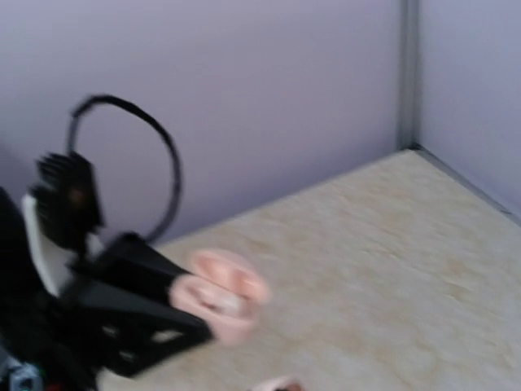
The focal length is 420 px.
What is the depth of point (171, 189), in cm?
73.7
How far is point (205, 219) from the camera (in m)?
0.81
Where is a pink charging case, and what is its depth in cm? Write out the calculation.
Pixel: (223, 276)
Endpoints: (193, 274), (258, 318)
Size in pixels = sqrt((258 - 193)**2 + (318 - 274)**2) = 78 px
Real size ~ 4.5 cm
Depth = focal length * real size / size in pixels = 420 * 4.5 / 78 = 24.2 cm
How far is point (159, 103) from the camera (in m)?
0.64
